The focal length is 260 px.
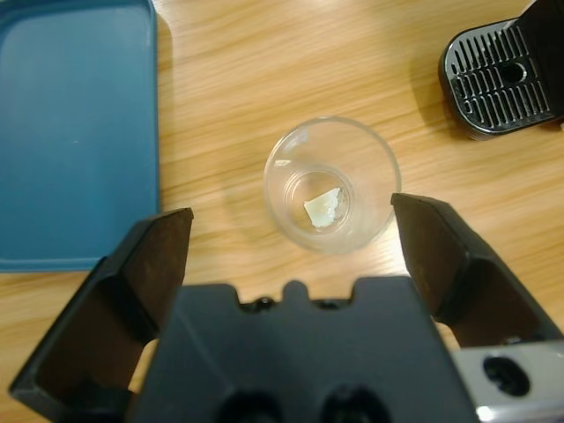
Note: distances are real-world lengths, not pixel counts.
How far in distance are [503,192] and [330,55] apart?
7.22 inches

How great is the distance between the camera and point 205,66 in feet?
0.719

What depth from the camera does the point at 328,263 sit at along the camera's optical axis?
8.47 inches

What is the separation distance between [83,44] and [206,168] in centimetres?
15.4

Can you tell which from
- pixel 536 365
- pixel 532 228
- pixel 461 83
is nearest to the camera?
pixel 536 365

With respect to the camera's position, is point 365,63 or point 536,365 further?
point 365,63

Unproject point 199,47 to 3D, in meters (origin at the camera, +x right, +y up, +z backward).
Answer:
(-0.074, 0.153, -0.220)

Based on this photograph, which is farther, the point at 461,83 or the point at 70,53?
the point at 70,53

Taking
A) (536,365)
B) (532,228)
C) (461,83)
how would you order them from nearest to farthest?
(536,365), (461,83), (532,228)

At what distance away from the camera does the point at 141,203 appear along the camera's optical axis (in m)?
0.215

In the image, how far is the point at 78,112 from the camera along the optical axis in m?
0.218

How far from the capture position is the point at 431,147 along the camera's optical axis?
21.6 cm

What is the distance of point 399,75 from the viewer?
0.714ft

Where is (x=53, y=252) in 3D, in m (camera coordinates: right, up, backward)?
(-0.195, -0.020, -0.215)

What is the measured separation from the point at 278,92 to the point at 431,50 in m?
0.133

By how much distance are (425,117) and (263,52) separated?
14.5 cm

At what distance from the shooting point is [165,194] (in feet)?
0.712

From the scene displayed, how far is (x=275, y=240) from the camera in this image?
0.709 feet

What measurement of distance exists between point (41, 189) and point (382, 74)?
0.302 m

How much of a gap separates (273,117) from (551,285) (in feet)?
0.888

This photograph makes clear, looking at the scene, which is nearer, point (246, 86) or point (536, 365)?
point (536, 365)

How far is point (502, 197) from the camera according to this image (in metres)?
0.215

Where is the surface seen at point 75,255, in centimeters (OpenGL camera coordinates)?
(-17.6, -2.2, -21.5)
